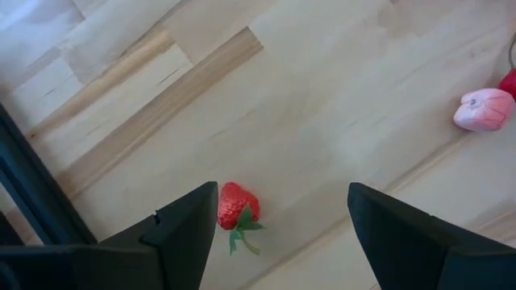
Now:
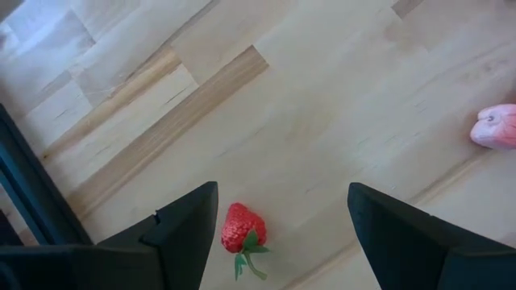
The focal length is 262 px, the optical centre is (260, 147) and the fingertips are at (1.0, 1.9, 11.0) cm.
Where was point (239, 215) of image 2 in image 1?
[234, 193]
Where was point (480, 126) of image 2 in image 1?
[463, 109]
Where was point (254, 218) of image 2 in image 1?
[248, 196]
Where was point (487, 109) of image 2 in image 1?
[470, 93]
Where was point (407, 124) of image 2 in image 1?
[395, 108]
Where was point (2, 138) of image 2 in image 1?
out of view
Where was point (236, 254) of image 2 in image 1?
[230, 231]
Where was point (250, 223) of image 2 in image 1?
[245, 201]
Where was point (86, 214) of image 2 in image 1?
[76, 194]
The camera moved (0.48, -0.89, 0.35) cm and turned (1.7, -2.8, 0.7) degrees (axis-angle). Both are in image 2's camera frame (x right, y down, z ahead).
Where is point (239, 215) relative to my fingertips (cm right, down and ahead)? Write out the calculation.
Match in image 1: (234, 193)
Lens distortion: small
Corrected for the turn = (234, 193) rotated by (-1.7, 2.8, -0.7) degrees = (247, 201)
Disparity in y = 201 - 215 = -14 px
Pixels from centre = 201 - 147 = 54 px
Depth = (focal length * move down - pixels from centre * move ahead) / disparity = (262 * (-0.89) - 54 * 0.35) / (-14) = (-233.18 - 18.9) / (-14) = -252.08 / (-14) = 18.0 cm
Right of the camera = (x - centre x) * depth / focal length = (239 - 260) * 18.0 / 262 = -1.4 cm
Down from the camera = (y - centre y) * depth / focal length = (215 - 147) * 18.0 / 262 = 4.7 cm
Offset = (right, down, depth) - fingertips = (-1.4, 4.7, 18.0) - (1.0, 1.9, 11.0) = (-2.4, 2.8, 7.0) cm
Between the fingers? no
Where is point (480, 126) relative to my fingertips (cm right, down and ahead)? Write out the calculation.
Match in image 1: (463, 109)
Lens distortion: small
Corrected for the turn = (463, 109) rotated by (-1.7, 2.8, -0.7) degrees = (483, 113)
Disparity in y = 113 - 126 = -13 px
Pixels from centre = 113 - 147 = -34 px
Depth = (focal length * move down - pixels from centre * move ahead) / disparity = (262 * (-0.89) - (-34) * 0.35) / (-13) = (-233.18 - (-11.9)) / (-13) = -221.28 / (-13) = 17.0 cm
Right of the camera ~ 14.5 cm
Down from the camera ~ -1.4 cm
Offset = (right, down, depth) - fingertips = (14.5, -1.4, 17.0) - (1.0, 1.9, 11.0) = (13.5, -3.3, 6.0) cm
Between the fingers? no
